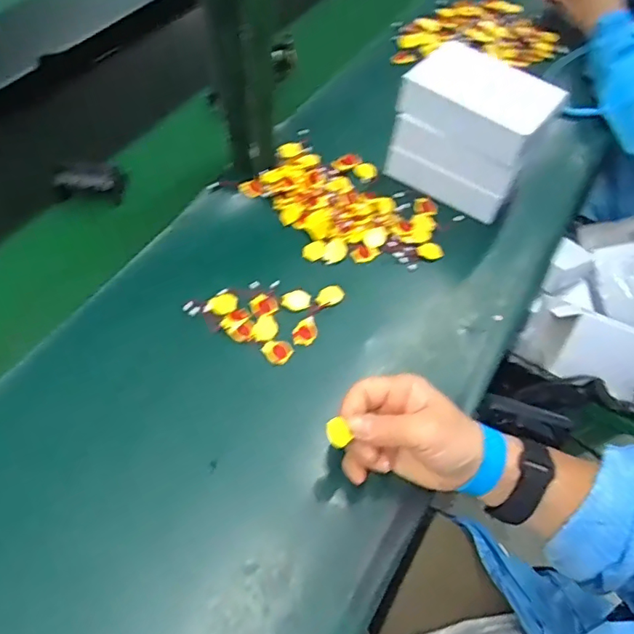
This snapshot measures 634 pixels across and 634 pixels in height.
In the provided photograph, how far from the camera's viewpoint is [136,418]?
0.432m

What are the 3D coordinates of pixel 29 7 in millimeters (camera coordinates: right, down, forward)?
(-476, -512, 855)

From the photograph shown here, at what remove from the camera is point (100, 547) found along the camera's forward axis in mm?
389

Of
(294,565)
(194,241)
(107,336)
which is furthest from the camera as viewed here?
(194,241)

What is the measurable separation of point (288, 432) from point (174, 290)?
0.170 m

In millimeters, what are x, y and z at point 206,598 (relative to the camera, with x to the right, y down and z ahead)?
(-80, 202, 372)

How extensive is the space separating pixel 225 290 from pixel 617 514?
370 millimetres

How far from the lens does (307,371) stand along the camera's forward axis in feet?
1.552

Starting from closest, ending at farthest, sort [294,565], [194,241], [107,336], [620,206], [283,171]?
1. [294,565]
2. [107,336]
3. [194,241]
4. [283,171]
5. [620,206]

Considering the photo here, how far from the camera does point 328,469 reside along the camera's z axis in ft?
1.408

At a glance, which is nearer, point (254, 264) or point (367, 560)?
point (367, 560)

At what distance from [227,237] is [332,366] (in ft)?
0.577

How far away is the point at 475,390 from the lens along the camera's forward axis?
454mm

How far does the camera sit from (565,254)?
0.770 m

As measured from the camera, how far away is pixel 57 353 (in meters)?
0.436

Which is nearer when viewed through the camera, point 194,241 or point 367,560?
point 367,560

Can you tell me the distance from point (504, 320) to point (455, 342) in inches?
2.45

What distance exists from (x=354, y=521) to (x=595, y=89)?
2.354 ft

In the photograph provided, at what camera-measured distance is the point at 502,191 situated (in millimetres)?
536

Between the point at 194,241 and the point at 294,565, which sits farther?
the point at 194,241

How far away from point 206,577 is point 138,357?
188 millimetres

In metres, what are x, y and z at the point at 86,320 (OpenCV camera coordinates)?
(-0.203, 0.004, 0.455)

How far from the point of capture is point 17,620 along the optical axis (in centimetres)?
36.3
